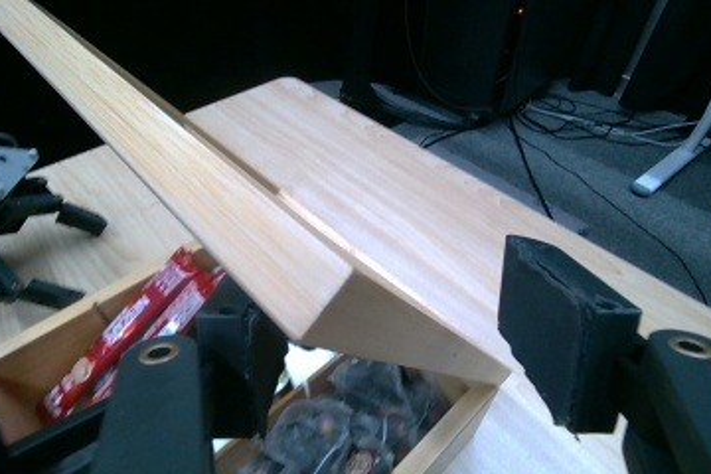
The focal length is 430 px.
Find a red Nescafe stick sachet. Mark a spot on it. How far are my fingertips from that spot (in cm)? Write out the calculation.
Where the fingertips would meet: pixel (394, 270), depth ≈ 11.2 cm
Red Nescafe stick sachet: pixel (164, 285), depth ≈ 29.3 cm
Ahead = object depth - fingertip depth = 29.3 - 11.2 = 18.1 cm
Right of the fingertips ≈ -14.3 cm
Down from the fingertips ≈ 2.4 cm
Straight-line distance = sqrt(ahead^2 + right^2 + down^2) = sqrt(18.1^2 + (-14.3)^2 + 2.4^2) = 23.2 cm
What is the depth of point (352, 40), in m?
1.51
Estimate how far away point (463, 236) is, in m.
0.44
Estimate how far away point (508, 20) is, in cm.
143.8
